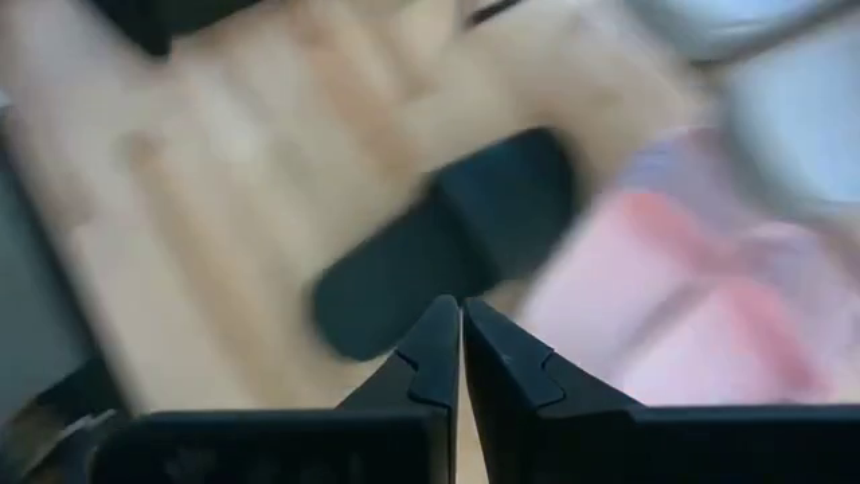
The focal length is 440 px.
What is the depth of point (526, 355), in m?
0.07
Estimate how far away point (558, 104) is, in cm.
38.4
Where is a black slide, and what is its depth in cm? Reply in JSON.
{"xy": [473, 237], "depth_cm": 33.9}
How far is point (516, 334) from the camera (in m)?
0.08
